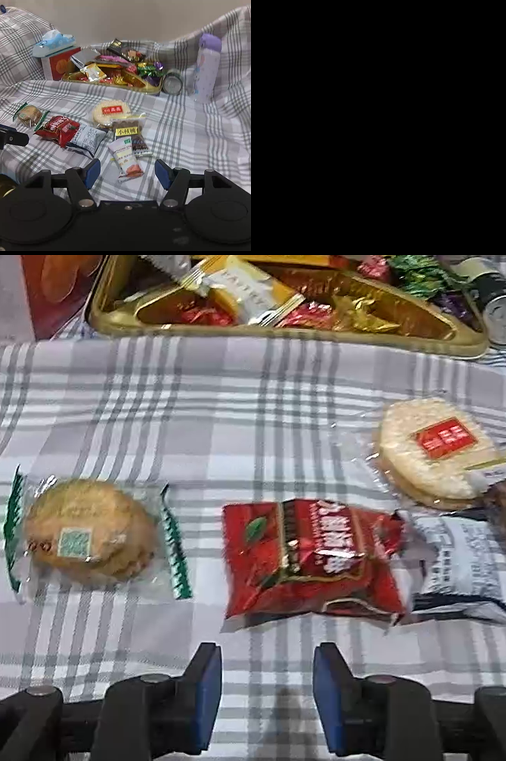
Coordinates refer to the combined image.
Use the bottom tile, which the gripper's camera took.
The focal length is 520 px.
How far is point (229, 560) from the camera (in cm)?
23.3
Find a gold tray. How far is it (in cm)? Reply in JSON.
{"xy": [284, 328], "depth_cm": 33.0}
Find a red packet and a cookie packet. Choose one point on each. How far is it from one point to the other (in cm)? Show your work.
Red packet: pixel (313, 561), depth ≈ 21.0 cm
Cookie packet: pixel (90, 537), depth ≈ 21.6 cm
Difference across the image ≈ 9.6 cm
Depth difference = 21.6 − 21.0 = 0.6 cm
Distance = √(difference across the image² + depth difference²) = √(9.6² + 0.6²) = 9.6 cm
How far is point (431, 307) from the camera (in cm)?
35.3
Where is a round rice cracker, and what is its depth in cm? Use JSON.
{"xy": [434, 453], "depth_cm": 27.0}
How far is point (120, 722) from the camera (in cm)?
8.2
